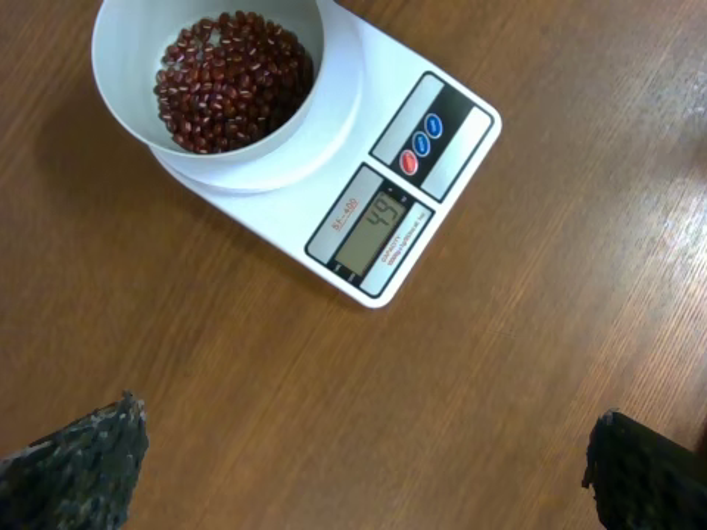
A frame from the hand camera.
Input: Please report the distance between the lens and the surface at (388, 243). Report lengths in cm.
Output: 30.0
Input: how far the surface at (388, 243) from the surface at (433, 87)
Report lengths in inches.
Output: 4.1
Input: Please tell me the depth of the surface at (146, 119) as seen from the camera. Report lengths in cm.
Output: 26.9
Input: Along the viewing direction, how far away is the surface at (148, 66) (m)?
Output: 0.283
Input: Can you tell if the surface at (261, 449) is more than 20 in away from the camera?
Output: nope
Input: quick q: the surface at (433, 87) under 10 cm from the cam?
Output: nope
